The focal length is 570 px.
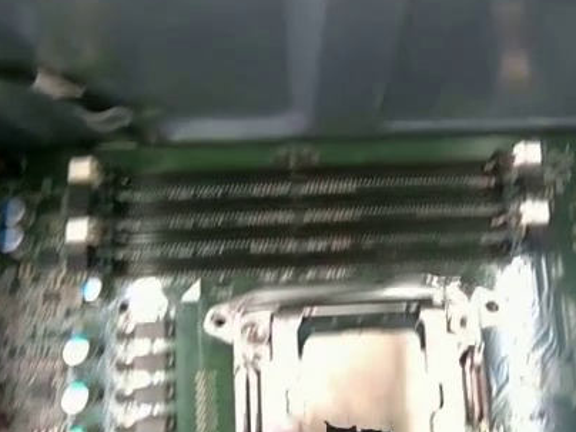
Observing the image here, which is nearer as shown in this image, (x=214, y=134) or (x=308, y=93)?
(x=308, y=93)

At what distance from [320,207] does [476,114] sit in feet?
0.209

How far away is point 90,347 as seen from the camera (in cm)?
18.9

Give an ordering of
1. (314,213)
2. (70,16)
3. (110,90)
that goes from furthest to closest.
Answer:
(314,213) > (110,90) > (70,16)

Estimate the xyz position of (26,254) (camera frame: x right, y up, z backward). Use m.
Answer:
(-0.091, -0.014, -0.201)

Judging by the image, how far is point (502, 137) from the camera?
206mm

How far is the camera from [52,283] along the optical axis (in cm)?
19.8

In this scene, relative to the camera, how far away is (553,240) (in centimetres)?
19.9

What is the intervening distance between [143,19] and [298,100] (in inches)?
2.34

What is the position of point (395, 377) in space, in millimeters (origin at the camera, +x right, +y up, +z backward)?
(35, -53, -182)

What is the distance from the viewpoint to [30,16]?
13.9 centimetres

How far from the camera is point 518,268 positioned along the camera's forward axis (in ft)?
0.646

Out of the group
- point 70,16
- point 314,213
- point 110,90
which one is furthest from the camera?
point 314,213

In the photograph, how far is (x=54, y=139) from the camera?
20.4cm

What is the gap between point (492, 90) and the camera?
17.6 centimetres

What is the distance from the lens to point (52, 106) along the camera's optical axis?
0.181 m

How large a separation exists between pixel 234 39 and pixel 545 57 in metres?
0.087

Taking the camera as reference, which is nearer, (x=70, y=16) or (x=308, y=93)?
(x=70, y=16)

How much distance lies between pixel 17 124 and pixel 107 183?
3.4cm

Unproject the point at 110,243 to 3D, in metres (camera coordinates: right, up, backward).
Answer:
(-0.059, -0.009, -0.193)

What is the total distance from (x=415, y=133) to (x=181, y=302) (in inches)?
4.06

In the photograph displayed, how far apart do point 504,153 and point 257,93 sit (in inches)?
3.50

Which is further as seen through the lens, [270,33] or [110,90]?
[110,90]
